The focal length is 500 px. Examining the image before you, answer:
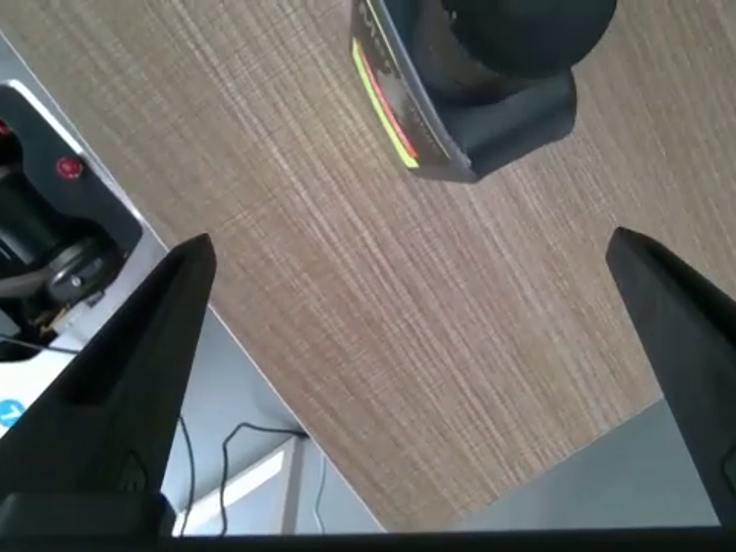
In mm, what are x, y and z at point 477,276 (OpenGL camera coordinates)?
(50, 0, -229)

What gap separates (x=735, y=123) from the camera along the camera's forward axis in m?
0.22

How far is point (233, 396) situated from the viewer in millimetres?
1039

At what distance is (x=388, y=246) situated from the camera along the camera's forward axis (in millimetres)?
224

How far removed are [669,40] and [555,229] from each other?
0.09 m

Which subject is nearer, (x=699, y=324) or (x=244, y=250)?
(x=699, y=324)

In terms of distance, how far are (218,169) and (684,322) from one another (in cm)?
18.0

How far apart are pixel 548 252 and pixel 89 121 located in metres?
0.21

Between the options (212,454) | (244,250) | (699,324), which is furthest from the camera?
(212,454)

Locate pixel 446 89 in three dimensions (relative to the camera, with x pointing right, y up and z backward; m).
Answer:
(0.017, 0.041, -0.109)

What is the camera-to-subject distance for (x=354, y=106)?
212mm

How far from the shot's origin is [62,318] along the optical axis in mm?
809

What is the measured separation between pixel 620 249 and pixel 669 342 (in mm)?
27

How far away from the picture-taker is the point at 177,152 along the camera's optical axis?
8.34 inches

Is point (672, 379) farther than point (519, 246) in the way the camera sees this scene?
No

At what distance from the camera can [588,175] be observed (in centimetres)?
22.3

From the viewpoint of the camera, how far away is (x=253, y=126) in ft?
0.69

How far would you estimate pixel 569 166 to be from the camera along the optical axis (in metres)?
0.22

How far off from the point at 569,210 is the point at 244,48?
157 mm

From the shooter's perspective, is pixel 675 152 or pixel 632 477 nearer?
pixel 675 152

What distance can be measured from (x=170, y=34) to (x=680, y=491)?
1.35 metres

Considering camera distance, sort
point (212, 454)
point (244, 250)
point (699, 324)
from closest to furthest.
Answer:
point (699, 324) < point (244, 250) < point (212, 454)

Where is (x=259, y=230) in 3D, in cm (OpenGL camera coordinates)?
(-4.7, 2.0, -22.0)
